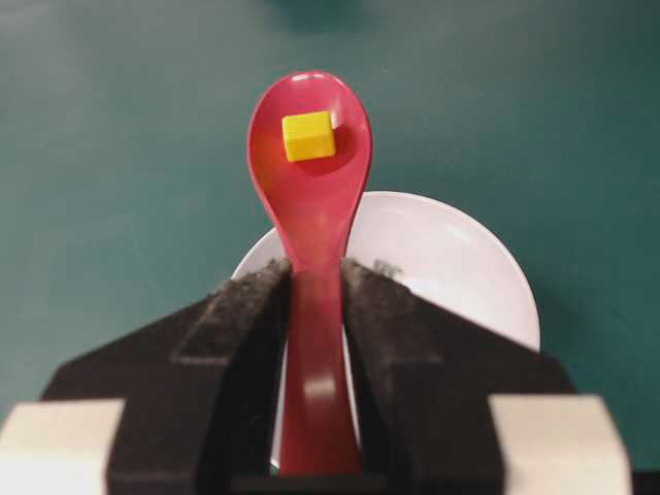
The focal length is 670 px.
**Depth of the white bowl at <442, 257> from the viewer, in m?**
0.349 m

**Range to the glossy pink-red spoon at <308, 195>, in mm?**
178 mm

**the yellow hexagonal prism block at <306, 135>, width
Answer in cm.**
1.3 cm

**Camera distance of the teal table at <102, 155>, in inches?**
18.9 in

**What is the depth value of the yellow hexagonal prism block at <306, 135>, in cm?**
17.9 cm

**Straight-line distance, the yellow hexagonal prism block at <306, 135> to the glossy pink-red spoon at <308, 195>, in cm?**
1.6 cm

